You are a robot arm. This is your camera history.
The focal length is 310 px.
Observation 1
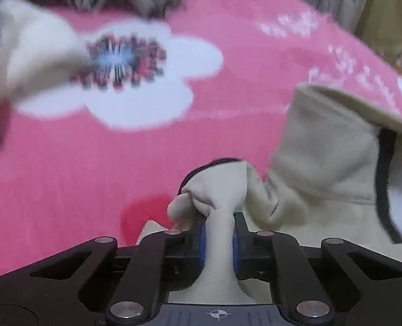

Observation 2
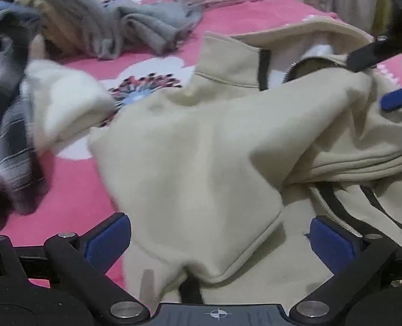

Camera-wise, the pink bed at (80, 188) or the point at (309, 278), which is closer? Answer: The point at (309, 278).
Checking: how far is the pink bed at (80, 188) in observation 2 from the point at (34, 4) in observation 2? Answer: About 14.6 inches.
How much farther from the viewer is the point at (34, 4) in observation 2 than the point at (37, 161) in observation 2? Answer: About 6.2 inches.
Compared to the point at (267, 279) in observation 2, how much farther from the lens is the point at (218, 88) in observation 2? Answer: About 6.4 inches.
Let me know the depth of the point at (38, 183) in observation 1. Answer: About 8.4 inches.
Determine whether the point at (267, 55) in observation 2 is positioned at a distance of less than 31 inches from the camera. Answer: Yes.
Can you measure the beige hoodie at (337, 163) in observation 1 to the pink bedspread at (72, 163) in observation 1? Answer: About 7.7 inches.
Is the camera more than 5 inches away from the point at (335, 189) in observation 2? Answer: Yes.
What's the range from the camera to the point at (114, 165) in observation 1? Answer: About 9.4 inches.
